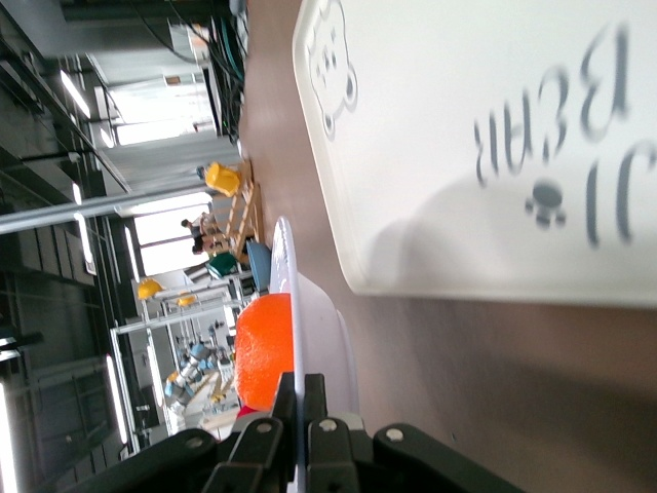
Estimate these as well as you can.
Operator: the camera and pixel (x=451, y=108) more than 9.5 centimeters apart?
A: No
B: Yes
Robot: B
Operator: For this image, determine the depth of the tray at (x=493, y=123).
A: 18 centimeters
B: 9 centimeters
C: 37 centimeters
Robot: A
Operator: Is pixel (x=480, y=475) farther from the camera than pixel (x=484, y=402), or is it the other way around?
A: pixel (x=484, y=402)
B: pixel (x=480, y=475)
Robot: A
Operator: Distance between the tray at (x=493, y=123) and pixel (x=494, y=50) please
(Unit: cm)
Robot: 3 centimeters.
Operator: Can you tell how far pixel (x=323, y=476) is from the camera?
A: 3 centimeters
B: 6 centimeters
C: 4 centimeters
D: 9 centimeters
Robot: D
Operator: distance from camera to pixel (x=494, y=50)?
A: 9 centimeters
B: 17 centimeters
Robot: B
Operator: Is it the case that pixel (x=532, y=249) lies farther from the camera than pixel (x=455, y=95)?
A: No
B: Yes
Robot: A
